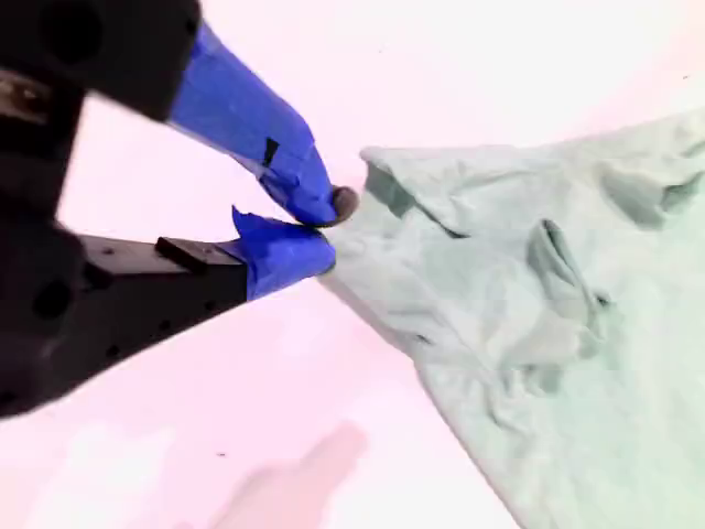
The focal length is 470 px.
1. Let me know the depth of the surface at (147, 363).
~26.5 cm.
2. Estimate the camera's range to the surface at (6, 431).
~26.8 cm.
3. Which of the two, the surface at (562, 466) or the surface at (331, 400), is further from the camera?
The surface at (331, 400).
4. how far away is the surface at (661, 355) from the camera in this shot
~16.8 cm.
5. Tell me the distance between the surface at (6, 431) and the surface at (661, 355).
~32.6 cm.
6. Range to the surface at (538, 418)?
~17.1 cm.
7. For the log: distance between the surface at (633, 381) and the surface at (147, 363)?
~23.7 cm.
